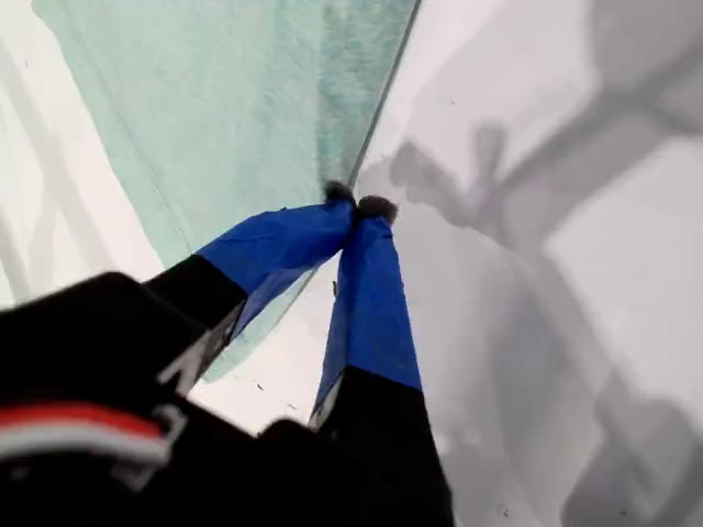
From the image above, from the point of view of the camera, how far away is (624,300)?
0.152 meters

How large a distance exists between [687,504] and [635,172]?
0.097 meters

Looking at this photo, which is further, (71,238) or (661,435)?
(71,238)

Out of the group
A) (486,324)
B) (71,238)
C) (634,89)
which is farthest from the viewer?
(71,238)

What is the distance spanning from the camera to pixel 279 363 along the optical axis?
0.262 metres

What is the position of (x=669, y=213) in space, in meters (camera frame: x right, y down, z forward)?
(0.081, -0.013, 0.138)

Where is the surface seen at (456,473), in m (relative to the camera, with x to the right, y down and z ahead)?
(0.042, 0.081, 0.209)

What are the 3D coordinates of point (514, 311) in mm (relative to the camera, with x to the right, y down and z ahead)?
(54, 15, 175)

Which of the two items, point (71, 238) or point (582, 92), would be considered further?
point (71, 238)

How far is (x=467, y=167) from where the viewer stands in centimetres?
17.1

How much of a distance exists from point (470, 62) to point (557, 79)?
1.06 inches

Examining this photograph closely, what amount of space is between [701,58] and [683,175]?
0.088 feet

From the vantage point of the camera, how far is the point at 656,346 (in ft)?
0.492

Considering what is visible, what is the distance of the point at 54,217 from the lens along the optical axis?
420 mm

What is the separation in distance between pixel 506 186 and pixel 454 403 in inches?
3.34

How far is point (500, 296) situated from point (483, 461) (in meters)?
0.066

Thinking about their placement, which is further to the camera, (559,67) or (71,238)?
(71,238)

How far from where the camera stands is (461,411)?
0.655 ft

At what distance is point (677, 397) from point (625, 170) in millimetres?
65

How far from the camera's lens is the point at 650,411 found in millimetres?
156

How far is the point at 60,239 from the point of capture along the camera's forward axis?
0.422m

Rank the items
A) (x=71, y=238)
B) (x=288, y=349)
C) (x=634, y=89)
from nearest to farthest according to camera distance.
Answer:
(x=634, y=89), (x=288, y=349), (x=71, y=238)

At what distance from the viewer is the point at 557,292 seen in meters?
0.164
